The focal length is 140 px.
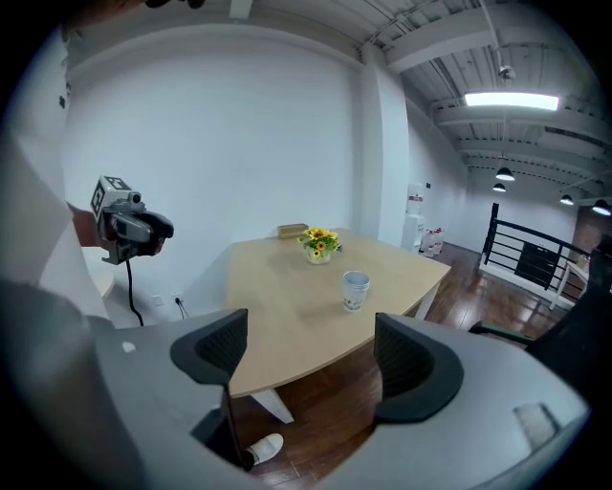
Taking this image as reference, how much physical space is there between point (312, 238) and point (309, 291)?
0.23 meters

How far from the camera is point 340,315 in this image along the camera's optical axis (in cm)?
38.5

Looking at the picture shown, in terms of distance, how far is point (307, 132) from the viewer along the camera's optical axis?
102.9cm

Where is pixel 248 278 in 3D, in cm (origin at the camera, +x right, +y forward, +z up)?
(-25.2, 58.4, -14.8)

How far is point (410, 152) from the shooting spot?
168.7cm

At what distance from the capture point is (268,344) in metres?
0.30

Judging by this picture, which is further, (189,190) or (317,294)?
(189,190)

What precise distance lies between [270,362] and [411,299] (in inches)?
18.42

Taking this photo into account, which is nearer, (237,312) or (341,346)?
(237,312)

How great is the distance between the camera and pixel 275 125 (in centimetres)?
92.2

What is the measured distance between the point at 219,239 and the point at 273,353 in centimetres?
99.0

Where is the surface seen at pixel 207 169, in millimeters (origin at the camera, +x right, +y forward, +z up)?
(-707, 838, 520)

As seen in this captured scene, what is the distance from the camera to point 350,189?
1362 mm

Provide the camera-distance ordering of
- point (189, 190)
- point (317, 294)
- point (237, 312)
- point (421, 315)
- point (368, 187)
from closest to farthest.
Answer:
point (237, 312) < point (317, 294) < point (421, 315) < point (189, 190) < point (368, 187)

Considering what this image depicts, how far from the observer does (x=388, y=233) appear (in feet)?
4.69

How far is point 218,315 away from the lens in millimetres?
66

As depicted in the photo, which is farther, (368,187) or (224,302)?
(368,187)

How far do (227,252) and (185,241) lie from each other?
0.34m

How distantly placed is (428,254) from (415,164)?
5.277 feet

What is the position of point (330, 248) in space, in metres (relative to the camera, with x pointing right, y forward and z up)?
(0.106, 0.649, -0.023)

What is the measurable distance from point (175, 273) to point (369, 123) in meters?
2.20

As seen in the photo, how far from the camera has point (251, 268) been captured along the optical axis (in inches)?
26.23

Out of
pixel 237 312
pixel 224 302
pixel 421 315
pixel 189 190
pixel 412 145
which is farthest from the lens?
pixel 412 145
